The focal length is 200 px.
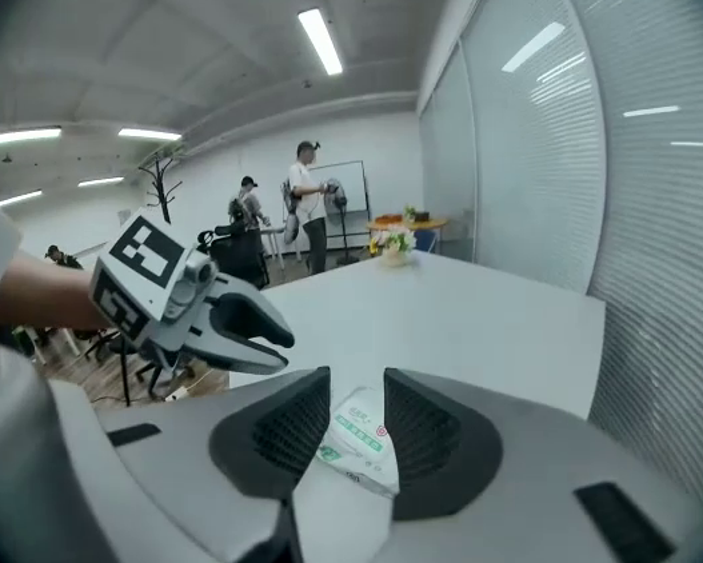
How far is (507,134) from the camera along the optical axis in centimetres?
83.6

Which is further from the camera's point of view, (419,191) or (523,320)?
(419,191)

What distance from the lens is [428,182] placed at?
3.109 metres

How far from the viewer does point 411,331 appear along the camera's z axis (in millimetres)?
479

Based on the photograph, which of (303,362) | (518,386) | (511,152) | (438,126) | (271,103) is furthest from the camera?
(271,103)

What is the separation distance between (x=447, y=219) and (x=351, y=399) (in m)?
2.603

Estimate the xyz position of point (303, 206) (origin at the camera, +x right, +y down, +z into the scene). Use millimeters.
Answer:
(-539, -840, 2146)

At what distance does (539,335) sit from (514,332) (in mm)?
66

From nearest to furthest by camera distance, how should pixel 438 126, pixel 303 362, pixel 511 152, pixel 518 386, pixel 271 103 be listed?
pixel 518 386
pixel 303 362
pixel 511 152
pixel 438 126
pixel 271 103

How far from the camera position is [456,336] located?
1.422 ft

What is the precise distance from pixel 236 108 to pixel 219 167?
58.61 inches

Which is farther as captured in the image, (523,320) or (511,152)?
(511,152)

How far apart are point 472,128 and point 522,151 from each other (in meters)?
0.724

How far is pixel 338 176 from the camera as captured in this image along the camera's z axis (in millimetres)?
3647

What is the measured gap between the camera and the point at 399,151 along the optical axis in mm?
3389

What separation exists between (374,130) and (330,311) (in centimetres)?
406.2

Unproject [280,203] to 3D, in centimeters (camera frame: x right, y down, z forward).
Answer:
(-156.2, -171.2, 415.4)

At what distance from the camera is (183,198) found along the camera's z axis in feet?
14.746

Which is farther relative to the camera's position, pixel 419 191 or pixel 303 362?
pixel 419 191

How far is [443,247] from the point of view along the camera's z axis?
8.951 ft

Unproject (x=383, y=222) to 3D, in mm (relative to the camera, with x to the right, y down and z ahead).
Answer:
(433, -806, 2651)

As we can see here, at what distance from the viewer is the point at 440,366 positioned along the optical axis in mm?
364

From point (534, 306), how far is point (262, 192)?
4.936 meters
